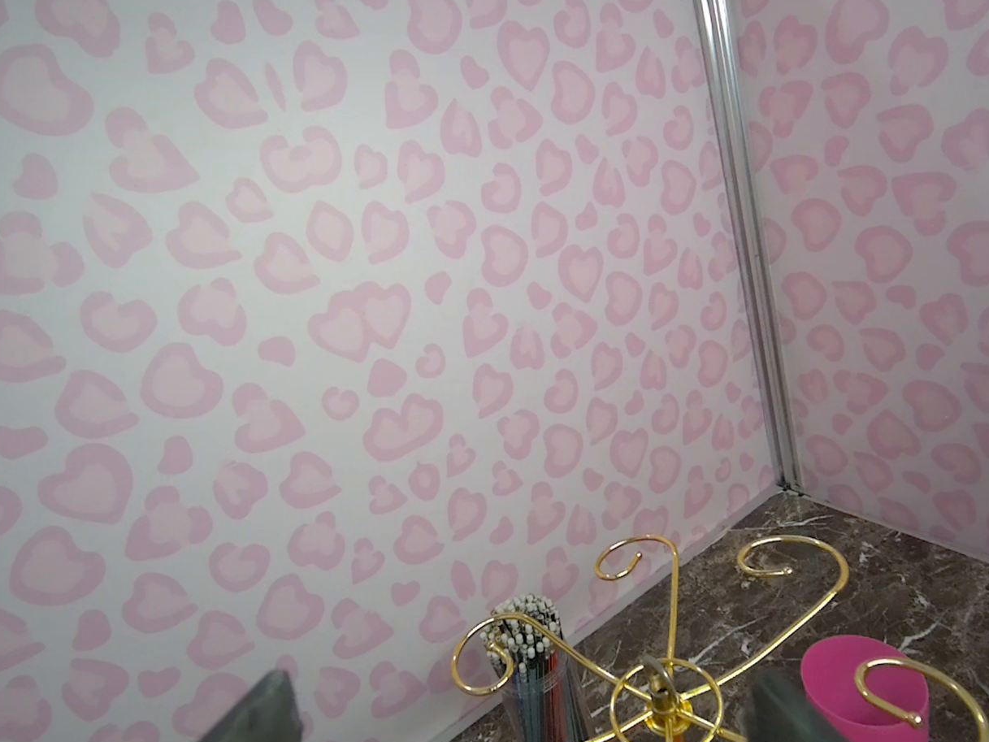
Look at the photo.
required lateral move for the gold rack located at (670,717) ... right
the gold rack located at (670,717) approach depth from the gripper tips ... 11.4 centimetres
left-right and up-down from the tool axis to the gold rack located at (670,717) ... 8.0 centimetres right, then 17.2 centimetres down
